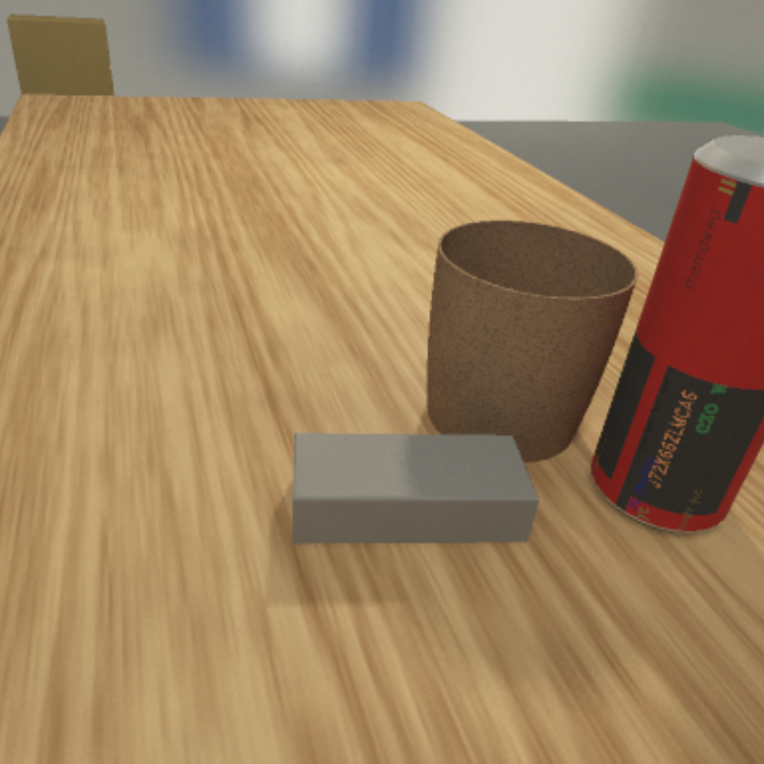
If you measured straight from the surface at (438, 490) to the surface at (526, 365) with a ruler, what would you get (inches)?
approx. 2.3 inches
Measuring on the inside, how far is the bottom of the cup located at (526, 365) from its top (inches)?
approx. 2.8 inches
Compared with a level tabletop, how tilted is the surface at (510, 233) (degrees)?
approx. 90°
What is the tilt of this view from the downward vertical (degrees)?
approx. 57°
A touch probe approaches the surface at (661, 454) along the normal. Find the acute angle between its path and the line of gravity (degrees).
approx. 90°
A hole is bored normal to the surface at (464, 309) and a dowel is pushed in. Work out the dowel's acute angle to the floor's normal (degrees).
approx. 89°
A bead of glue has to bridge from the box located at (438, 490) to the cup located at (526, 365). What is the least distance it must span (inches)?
approx. 0.3 inches
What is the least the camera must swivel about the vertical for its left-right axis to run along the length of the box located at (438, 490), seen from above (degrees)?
approx. 5°
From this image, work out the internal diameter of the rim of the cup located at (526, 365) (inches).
approx. 3.0 inches
